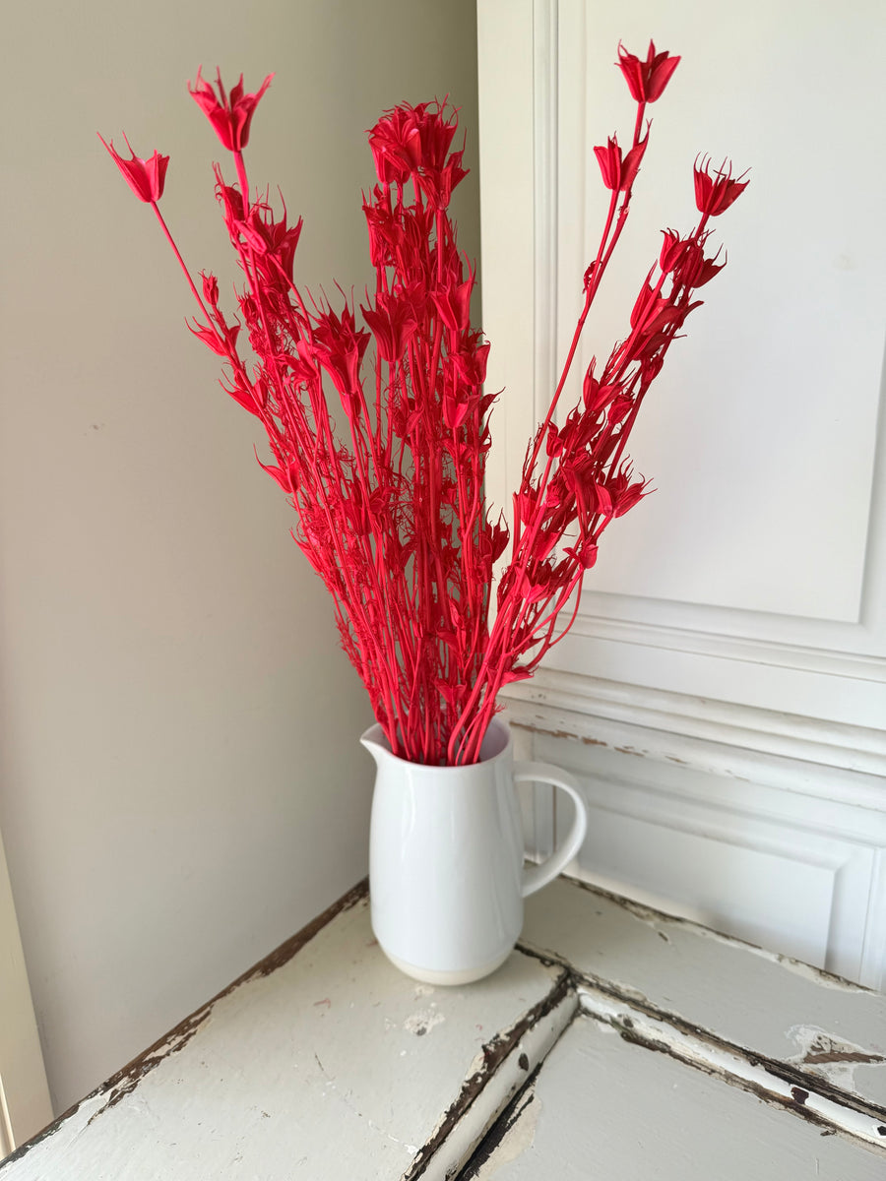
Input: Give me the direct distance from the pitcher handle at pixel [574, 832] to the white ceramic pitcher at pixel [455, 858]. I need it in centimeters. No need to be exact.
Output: ~11cm.
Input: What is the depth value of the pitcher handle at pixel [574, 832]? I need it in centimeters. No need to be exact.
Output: ~73cm.
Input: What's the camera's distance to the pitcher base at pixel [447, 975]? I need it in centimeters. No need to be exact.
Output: ~70cm.
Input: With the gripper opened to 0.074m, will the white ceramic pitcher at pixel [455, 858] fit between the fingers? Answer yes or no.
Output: No.
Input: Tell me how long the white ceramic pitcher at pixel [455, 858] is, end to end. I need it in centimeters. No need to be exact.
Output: ~19cm.
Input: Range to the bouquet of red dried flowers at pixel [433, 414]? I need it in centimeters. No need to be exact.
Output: ~61cm.
